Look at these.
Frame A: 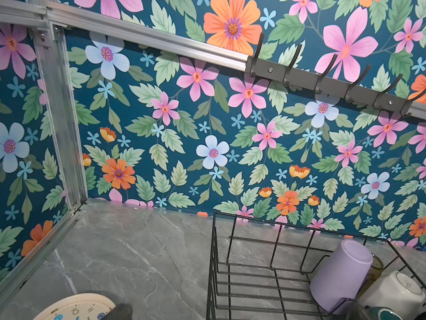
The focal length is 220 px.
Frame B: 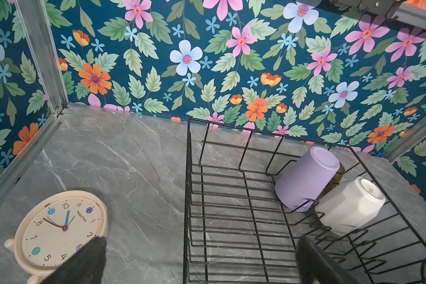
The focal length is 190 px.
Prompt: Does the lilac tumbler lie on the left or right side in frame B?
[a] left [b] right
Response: b

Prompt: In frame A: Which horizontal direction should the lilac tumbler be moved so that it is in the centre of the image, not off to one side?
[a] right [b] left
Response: b

